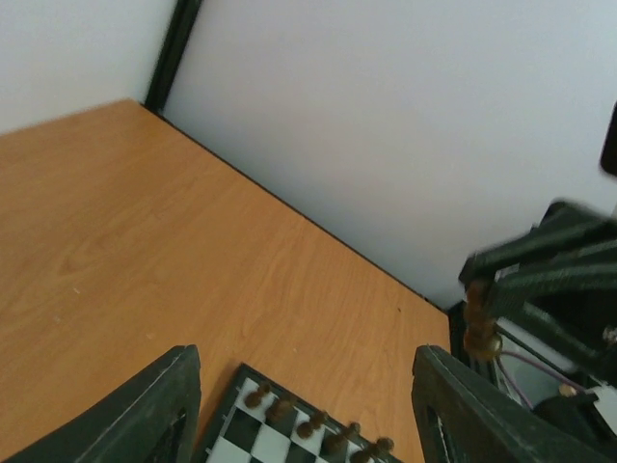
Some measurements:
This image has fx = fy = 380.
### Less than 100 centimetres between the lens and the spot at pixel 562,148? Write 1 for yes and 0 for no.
1

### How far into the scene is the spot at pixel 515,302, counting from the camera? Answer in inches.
About 6.1 inches

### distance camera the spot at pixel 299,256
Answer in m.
About 0.600 metres

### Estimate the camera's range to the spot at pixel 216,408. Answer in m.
About 0.356 metres

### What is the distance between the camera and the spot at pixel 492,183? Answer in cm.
About 64.0 centimetres

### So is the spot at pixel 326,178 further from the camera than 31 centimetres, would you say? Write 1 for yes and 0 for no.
1

